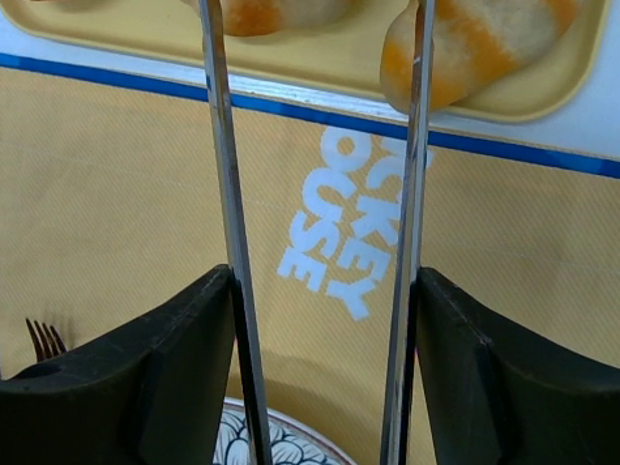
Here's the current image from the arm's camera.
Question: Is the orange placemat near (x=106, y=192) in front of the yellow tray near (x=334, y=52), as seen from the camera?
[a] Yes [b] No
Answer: [b]

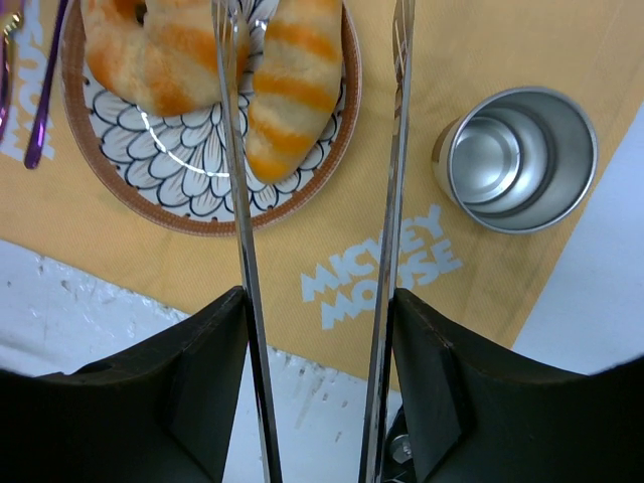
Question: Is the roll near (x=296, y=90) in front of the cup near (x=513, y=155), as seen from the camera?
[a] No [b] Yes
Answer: [b]

